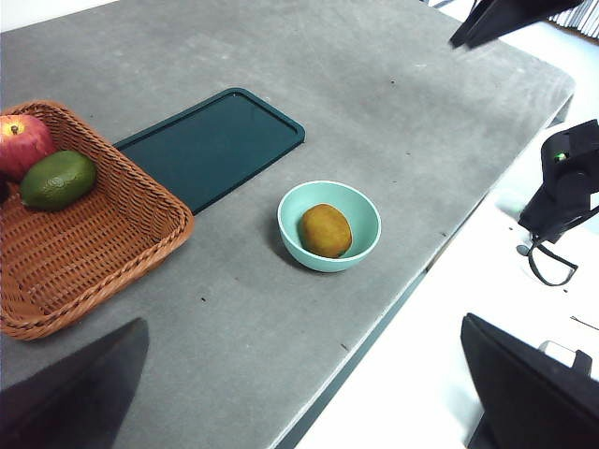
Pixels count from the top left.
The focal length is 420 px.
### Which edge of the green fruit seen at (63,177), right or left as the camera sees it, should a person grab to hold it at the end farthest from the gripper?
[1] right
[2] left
[2]

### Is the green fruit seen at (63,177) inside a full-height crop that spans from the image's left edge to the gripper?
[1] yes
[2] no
[1]

